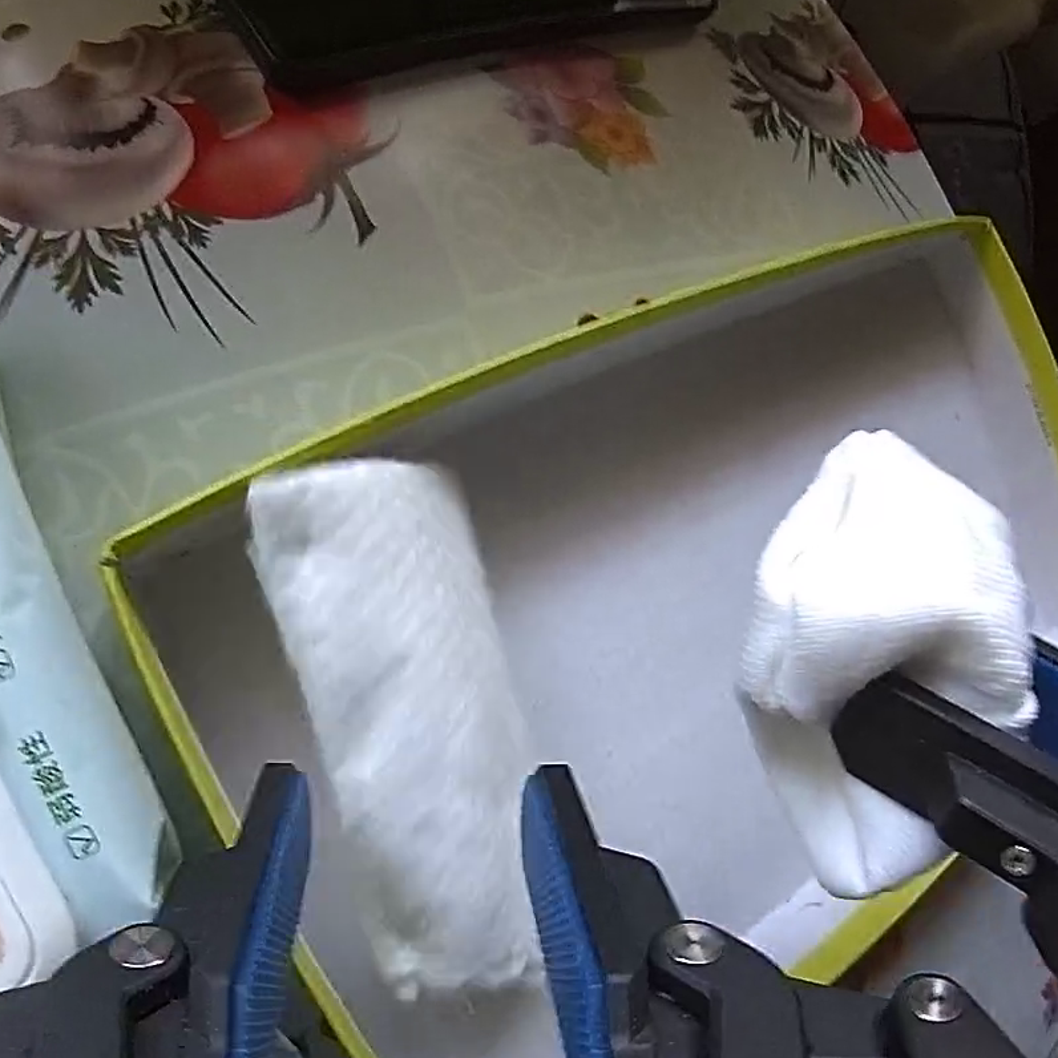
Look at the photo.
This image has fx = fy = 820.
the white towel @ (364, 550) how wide 3.6 cm
